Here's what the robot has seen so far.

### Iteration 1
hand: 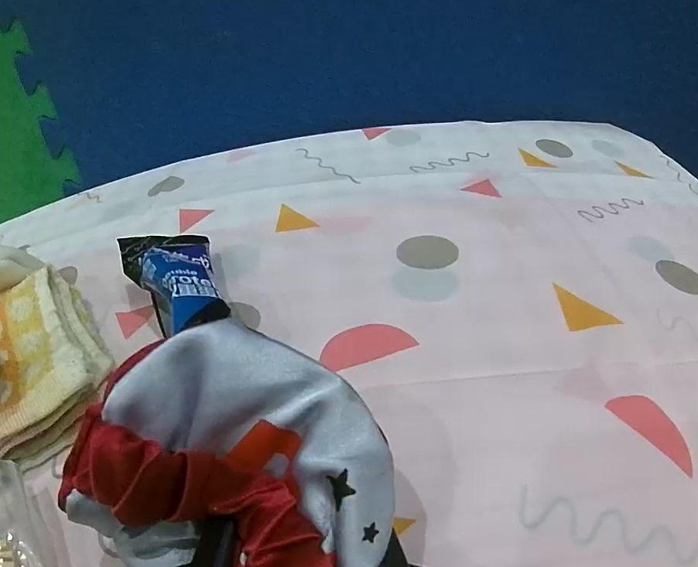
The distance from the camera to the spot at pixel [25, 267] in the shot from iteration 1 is twenty-two centimetres.

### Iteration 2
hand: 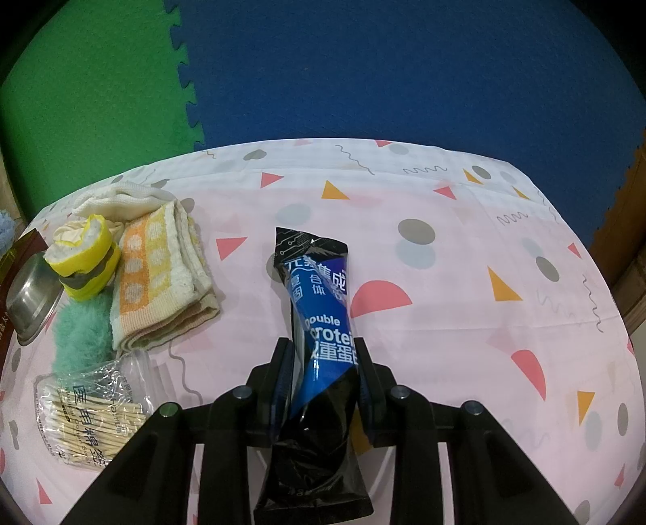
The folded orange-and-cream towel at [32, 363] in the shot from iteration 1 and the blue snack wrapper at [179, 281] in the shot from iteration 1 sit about seven centimetres from each other.
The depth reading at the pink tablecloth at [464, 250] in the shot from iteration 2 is seventeen centimetres.
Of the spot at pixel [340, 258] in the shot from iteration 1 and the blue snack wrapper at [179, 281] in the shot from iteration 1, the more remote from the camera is the spot at pixel [340, 258] in the shot from iteration 1.
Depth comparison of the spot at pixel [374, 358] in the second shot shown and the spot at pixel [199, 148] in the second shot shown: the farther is the spot at pixel [199, 148] in the second shot shown.
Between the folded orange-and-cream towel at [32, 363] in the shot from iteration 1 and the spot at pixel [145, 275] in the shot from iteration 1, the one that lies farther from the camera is the spot at pixel [145, 275] in the shot from iteration 1.
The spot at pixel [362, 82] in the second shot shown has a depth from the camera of twenty-six centimetres.
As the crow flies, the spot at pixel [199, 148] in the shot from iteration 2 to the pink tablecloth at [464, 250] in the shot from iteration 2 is forty-one centimetres.
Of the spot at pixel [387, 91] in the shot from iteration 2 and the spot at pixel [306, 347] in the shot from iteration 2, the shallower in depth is the spot at pixel [306, 347] in the shot from iteration 2.
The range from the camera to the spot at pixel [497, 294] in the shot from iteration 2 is fourteen centimetres.
